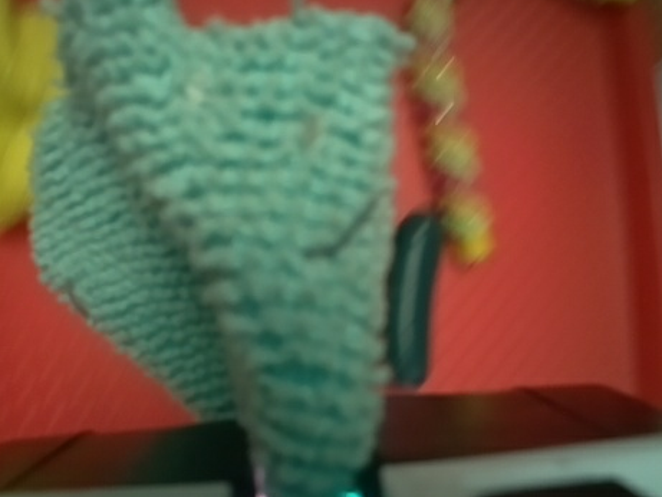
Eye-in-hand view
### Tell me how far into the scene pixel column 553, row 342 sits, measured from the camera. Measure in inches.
I'd say 8.1 in.

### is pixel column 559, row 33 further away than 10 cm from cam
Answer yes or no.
yes

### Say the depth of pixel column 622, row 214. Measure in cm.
Somewhere near 21.7 cm.

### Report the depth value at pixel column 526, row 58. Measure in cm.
Pixel column 526, row 58 sits about 21.7 cm away.

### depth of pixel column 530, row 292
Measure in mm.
I'd say 206 mm.

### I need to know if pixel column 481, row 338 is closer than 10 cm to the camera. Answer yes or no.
no

